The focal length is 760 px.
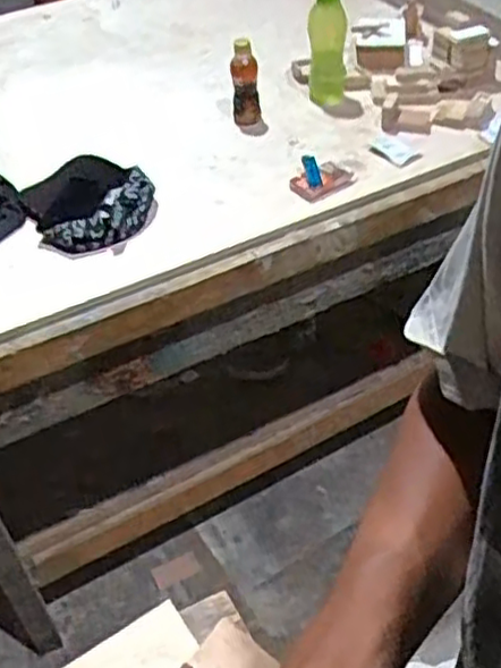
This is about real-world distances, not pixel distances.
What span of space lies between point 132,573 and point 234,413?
51.1cm

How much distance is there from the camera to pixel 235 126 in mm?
1376

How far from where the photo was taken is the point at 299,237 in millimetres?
1170

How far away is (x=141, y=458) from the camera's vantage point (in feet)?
6.21

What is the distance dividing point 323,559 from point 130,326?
29.54 inches

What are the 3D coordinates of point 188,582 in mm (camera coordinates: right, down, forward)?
(-126, 505, 1532)

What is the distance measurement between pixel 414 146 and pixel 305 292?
0.31 meters

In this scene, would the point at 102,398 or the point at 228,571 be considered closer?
the point at 102,398

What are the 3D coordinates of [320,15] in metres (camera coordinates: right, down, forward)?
(0.122, -0.558, 1.340)

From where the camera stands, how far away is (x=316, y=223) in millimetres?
1183

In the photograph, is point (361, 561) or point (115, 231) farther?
point (115, 231)

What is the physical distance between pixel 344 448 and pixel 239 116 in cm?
79.0

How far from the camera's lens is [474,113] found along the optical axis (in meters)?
1.31

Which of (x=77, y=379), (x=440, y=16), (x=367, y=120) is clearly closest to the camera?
(x=77, y=379)

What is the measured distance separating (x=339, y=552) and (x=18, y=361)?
87.1cm

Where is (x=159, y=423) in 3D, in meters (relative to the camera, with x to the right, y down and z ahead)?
(-0.221, 0.217, 1.830)

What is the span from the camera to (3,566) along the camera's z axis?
1313 mm

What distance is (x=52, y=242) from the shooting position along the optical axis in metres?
1.13

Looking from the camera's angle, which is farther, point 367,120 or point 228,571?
point 228,571

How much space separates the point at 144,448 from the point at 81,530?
47.6 centimetres

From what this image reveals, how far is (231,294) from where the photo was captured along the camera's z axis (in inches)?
45.73

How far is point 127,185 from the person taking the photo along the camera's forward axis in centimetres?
118.4

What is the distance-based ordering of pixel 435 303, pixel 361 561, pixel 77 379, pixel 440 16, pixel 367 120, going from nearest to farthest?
pixel 361 561, pixel 435 303, pixel 77 379, pixel 367 120, pixel 440 16
